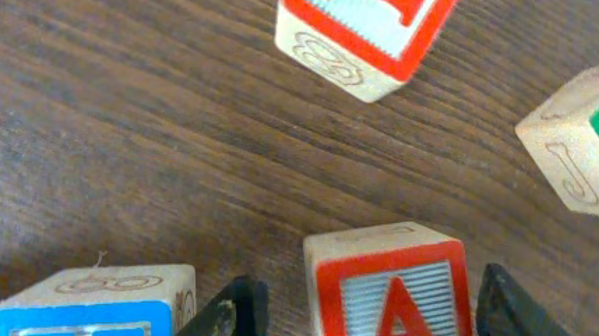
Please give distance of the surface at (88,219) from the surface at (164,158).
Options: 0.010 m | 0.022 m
0.022 m
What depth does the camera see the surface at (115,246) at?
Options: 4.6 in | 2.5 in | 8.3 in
4.6 in
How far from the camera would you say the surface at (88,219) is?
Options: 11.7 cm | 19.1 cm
11.7 cm
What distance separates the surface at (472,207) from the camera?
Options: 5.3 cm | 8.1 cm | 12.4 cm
12.4 cm
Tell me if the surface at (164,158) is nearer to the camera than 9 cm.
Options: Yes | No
No
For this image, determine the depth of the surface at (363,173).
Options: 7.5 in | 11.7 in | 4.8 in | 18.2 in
4.8 in
